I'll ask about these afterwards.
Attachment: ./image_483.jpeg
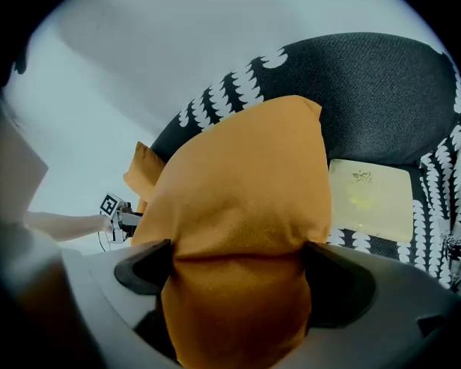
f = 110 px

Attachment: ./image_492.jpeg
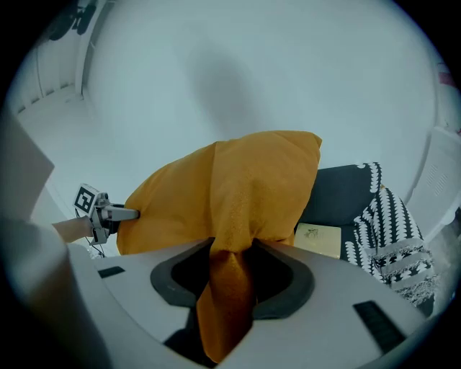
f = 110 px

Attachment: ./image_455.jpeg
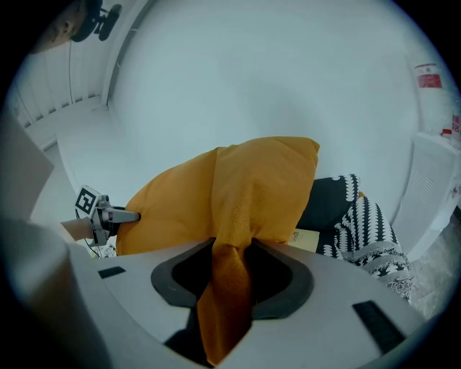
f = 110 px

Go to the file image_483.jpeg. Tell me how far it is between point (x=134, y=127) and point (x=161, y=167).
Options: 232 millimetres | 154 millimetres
232 millimetres
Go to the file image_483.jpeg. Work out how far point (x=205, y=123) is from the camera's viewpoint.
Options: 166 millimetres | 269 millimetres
269 millimetres
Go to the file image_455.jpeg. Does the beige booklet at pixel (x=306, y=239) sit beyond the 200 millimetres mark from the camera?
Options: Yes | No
Yes
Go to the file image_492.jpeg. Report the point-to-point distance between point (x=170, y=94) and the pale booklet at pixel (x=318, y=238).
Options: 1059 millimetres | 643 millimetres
1059 millimetres
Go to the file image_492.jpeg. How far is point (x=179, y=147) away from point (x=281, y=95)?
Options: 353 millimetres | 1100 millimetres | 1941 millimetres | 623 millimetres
623 millimetres
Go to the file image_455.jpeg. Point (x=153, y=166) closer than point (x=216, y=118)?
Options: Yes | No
No
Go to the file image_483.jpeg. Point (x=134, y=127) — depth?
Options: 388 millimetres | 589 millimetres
388 millimetres
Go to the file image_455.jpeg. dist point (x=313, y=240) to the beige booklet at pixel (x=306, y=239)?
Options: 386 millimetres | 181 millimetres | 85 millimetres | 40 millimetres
40 millimetres
